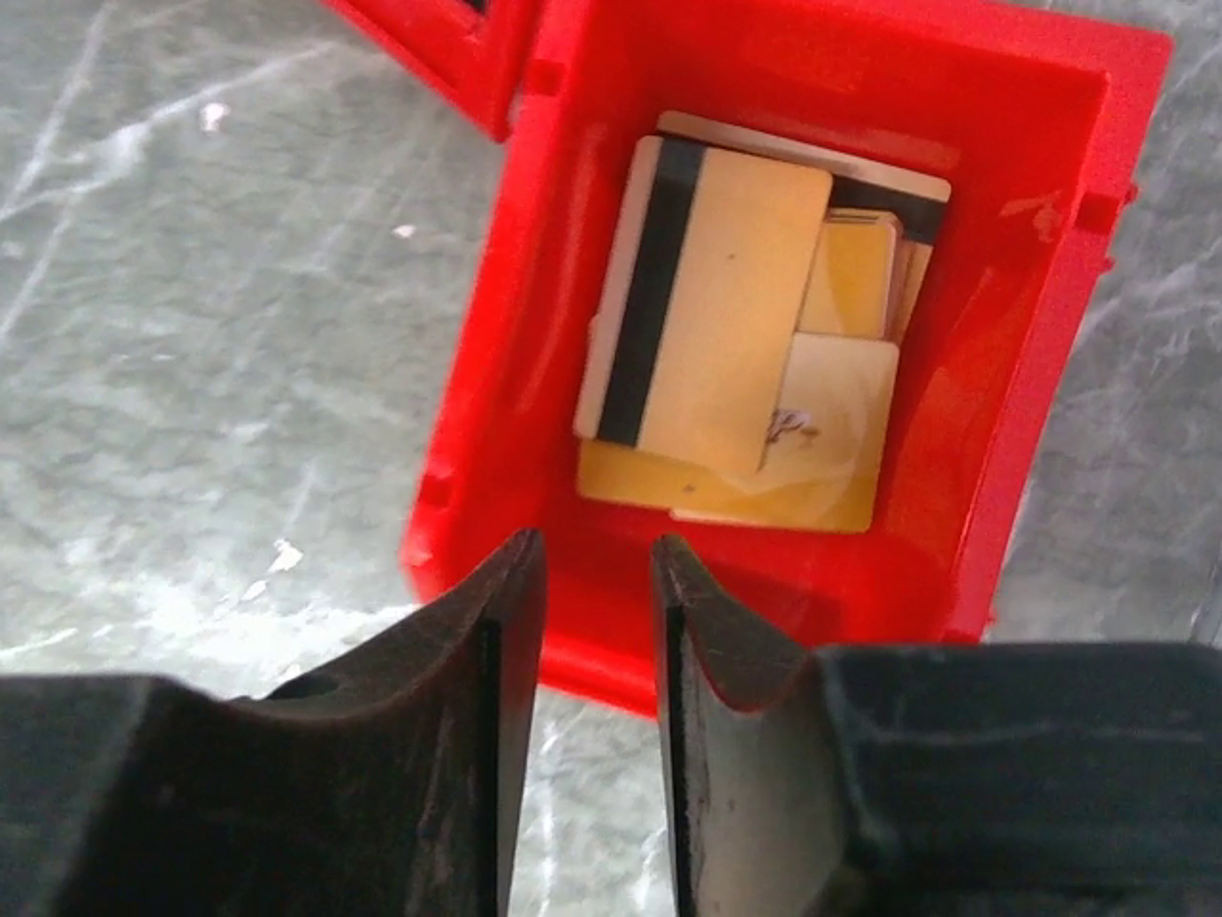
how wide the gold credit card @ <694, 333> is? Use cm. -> Maybe 5.4 centimetres.
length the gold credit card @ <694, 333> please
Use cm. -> It's 8.5 centimetres long.
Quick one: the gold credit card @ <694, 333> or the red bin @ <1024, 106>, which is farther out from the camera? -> My answer is the gold credit card.
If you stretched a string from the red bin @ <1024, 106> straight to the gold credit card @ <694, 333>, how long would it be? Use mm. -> Somewhere around 93 millimetres.
